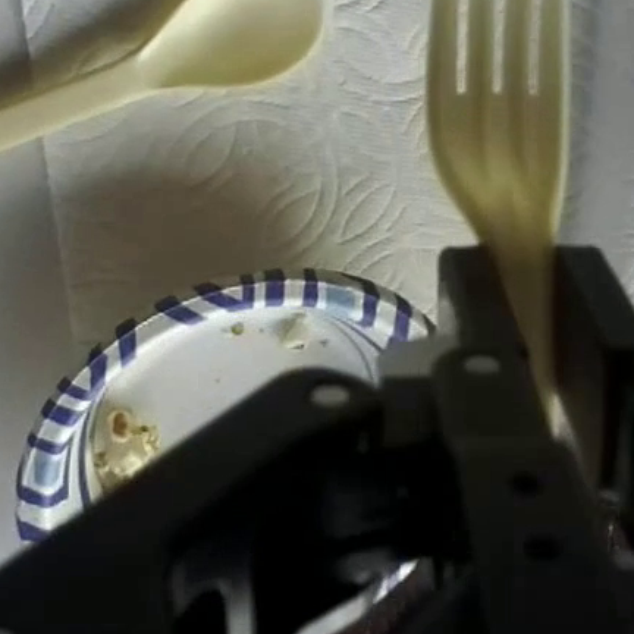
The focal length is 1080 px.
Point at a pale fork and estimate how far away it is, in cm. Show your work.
Position in the image: (498, 99)
Edge pixels: (434, 153), (566, 155)
Apparent span = sqrt((566 - 434)^2 + (155 - 153)^2) = 132 px
Real span ≈ 2.1 cm
Depth = focal length * real span / apparent span = 1080 * 2.1 / 132 = 17.2 cm
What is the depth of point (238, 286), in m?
0.312
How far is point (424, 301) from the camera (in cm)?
37.4
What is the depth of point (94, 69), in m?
0.301
